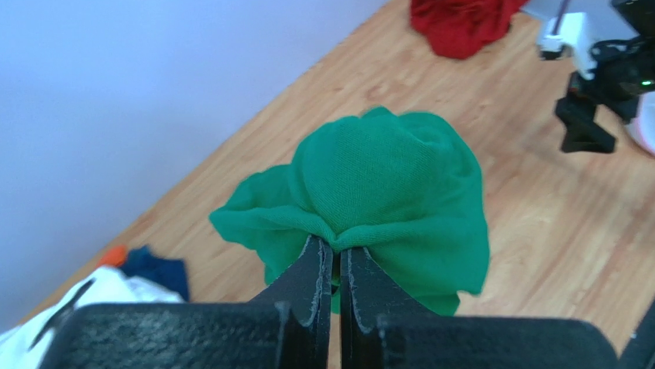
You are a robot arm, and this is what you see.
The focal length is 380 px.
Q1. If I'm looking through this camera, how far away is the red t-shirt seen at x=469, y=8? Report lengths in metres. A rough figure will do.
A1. approximately 0.74 m

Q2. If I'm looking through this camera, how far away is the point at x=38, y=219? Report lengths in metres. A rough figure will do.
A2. approximately 0.55 m

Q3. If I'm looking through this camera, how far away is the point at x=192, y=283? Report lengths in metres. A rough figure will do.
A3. approximately 0.62 m

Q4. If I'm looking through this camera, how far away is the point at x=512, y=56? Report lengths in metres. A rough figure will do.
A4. approximately 0.75 m

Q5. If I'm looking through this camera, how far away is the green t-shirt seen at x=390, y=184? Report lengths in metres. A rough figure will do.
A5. approximately 0.13 m

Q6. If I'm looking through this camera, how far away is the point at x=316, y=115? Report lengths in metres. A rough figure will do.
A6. approximately 0.75 m

